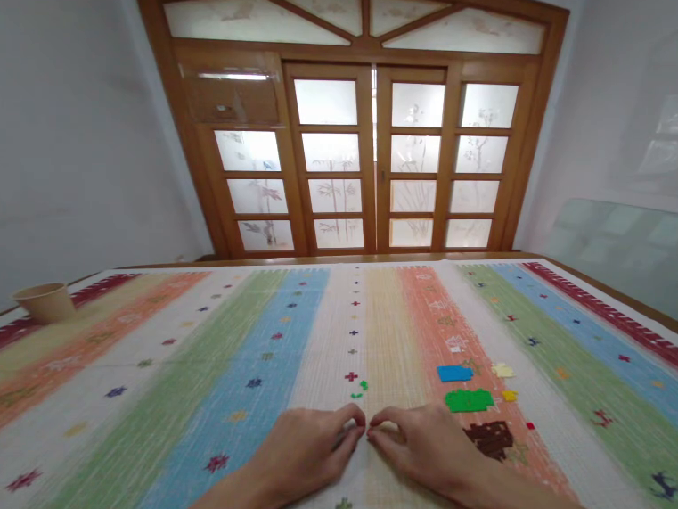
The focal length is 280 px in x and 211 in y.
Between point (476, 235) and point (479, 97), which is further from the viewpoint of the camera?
point (476, 235)

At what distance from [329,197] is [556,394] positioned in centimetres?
217.6

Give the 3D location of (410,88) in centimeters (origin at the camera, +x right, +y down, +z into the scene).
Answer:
(47.4, -151.1, 173.9)

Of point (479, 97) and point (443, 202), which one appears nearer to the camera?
point (479, 97)

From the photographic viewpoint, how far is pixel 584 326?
0.52 meters

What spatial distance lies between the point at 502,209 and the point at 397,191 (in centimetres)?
97.1

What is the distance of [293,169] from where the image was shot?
220.3 cm

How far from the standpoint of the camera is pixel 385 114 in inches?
73.51

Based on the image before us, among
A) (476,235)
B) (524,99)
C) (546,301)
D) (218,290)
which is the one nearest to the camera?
(546,301)

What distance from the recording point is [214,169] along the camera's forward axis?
2.26 m

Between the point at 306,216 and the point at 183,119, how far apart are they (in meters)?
1.19

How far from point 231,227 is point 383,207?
133.6cm

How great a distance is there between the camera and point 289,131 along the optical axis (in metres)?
2.00

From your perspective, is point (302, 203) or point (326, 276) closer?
point (326, 276)

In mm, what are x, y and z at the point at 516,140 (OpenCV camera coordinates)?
(1341, -1160, 1826)

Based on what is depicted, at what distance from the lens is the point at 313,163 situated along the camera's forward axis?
2.16 m

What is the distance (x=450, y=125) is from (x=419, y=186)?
0.63m

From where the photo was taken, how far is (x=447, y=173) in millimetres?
2048

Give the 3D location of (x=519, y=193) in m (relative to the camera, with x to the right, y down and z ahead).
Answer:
(1.539, -0.697, 2.099)

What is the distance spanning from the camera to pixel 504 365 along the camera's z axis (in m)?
0.45

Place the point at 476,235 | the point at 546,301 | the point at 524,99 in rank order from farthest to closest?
the point at 476,235, the point at 524,99, the point at 546,301

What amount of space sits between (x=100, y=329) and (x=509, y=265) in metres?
1.07

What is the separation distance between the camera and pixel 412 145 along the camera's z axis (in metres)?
1.96
